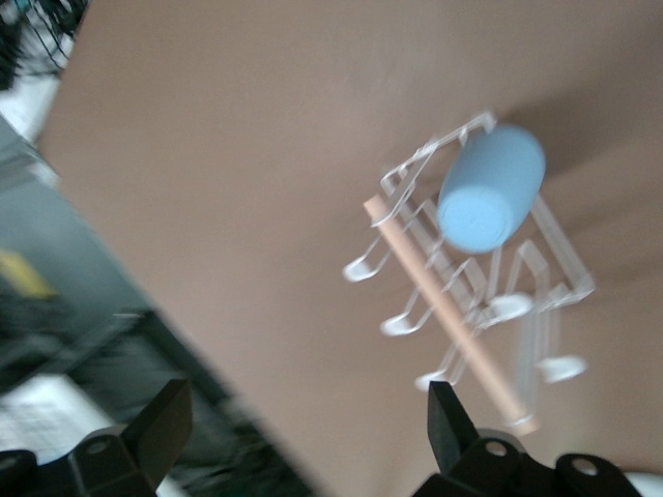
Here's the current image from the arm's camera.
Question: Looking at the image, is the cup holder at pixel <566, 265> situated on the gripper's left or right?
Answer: Right.

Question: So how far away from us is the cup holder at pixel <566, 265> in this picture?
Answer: 0.441m.

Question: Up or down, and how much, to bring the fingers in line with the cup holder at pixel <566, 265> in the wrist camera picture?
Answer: 0.024m up.

